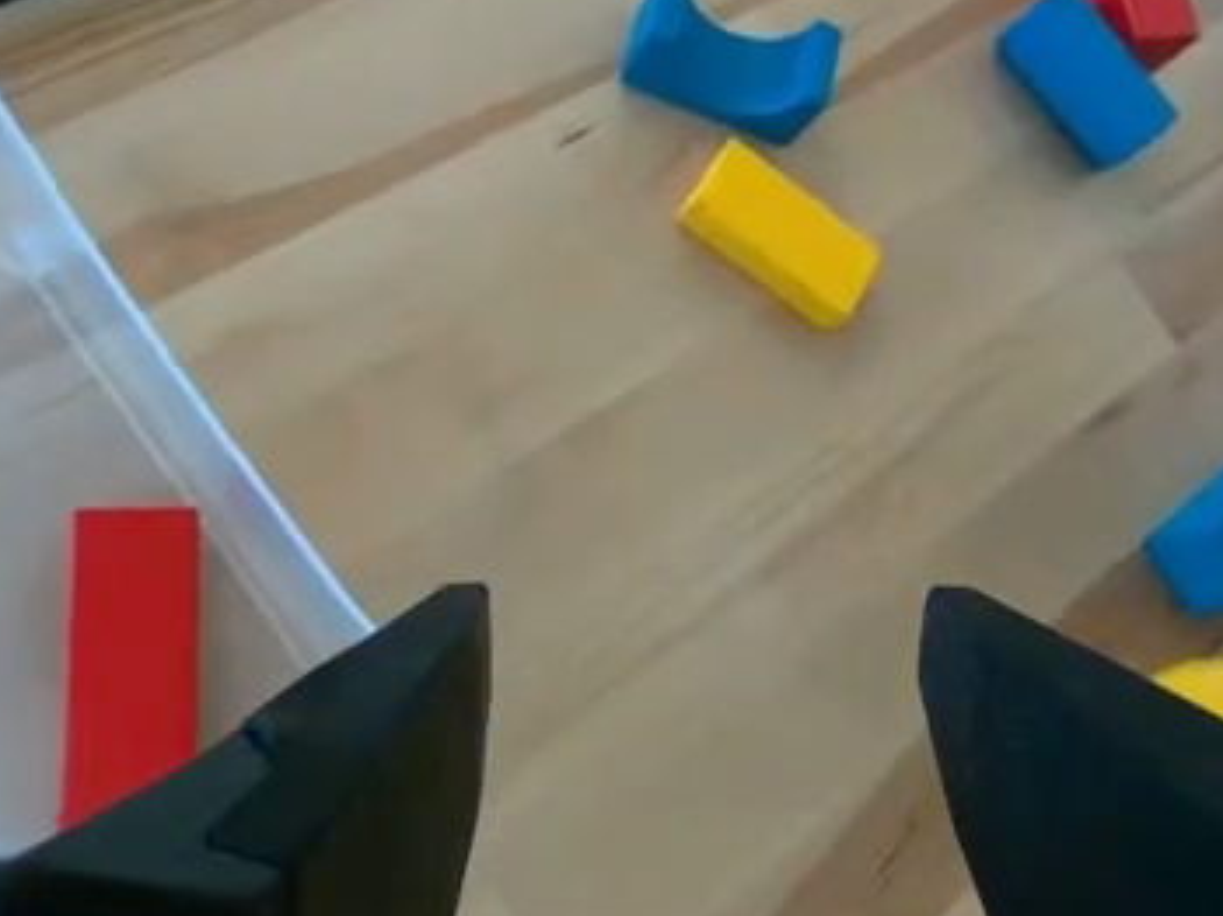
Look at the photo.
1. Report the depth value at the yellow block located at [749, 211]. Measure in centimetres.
35.0 centimetres
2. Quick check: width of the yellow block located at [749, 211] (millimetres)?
32 millimetres
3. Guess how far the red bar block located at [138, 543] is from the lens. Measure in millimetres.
275 millimetres
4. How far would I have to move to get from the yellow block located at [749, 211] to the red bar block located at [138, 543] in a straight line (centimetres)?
19.9 centimetres
